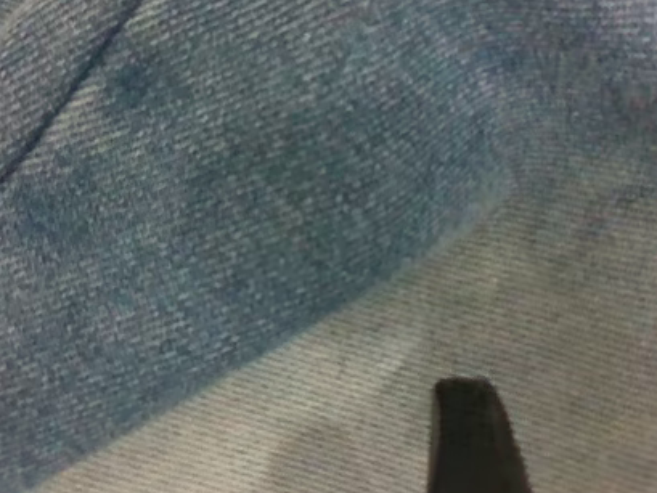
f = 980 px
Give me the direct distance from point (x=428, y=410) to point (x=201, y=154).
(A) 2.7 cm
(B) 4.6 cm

B

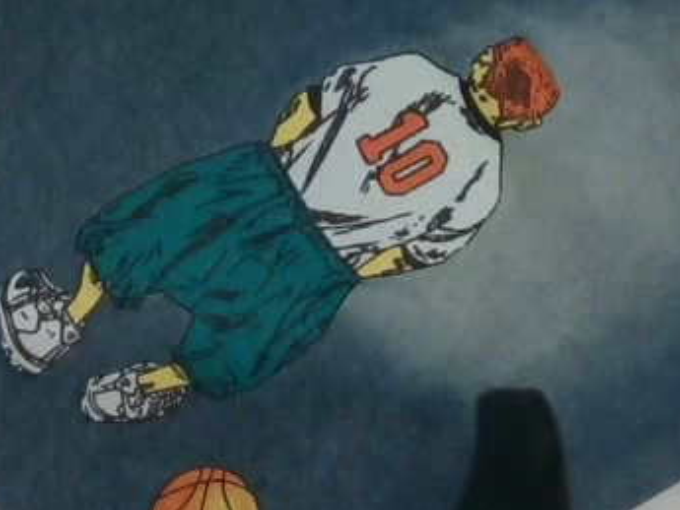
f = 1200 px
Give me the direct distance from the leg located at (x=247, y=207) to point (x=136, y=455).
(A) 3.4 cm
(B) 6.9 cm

B

